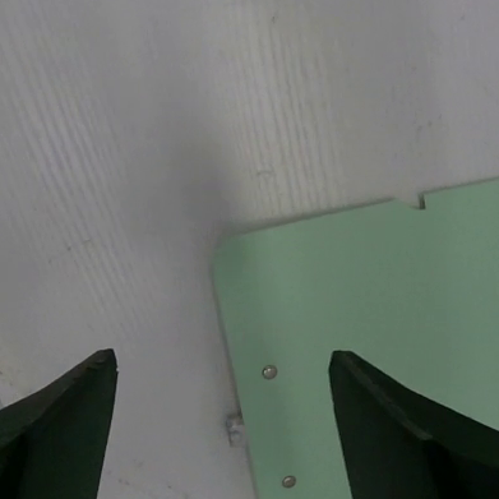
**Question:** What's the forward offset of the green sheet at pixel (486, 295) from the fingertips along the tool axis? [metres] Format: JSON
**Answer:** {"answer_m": 0.088}

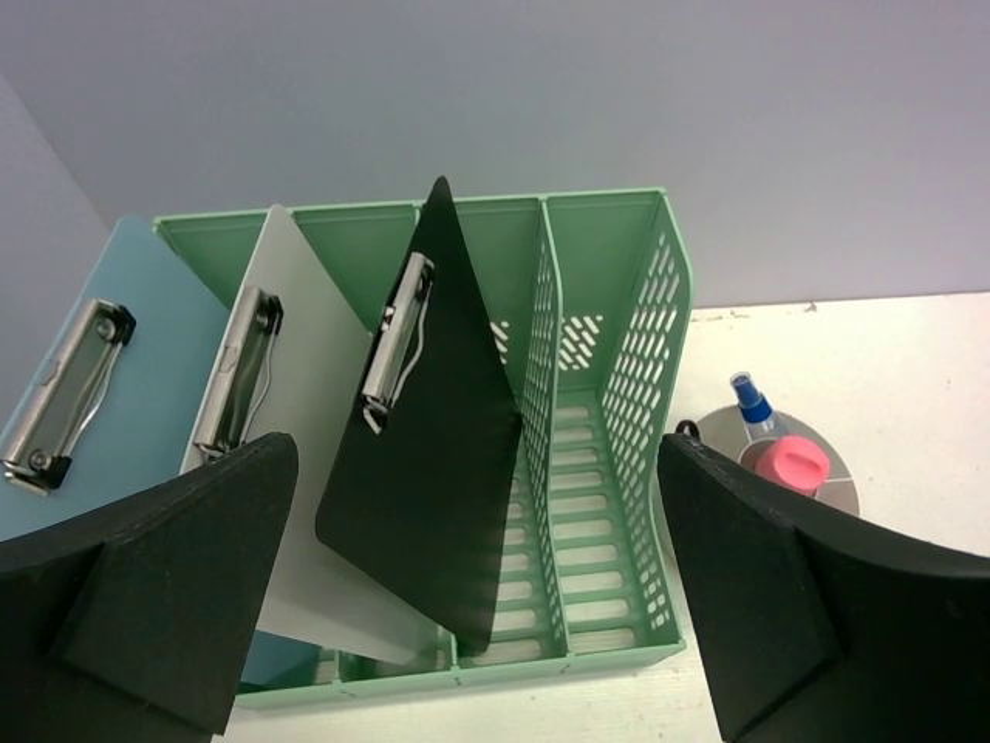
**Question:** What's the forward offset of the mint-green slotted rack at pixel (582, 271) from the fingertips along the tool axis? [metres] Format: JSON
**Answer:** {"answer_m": 0.263}

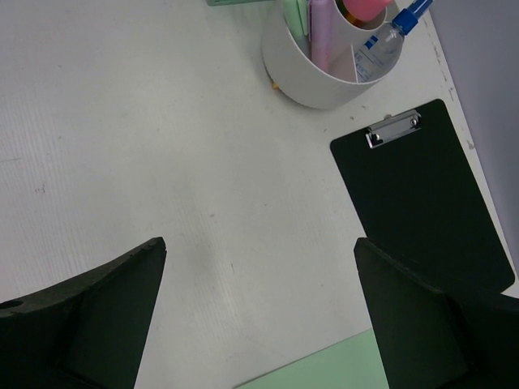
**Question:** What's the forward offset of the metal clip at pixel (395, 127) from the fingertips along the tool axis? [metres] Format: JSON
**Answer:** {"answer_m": 0.288}

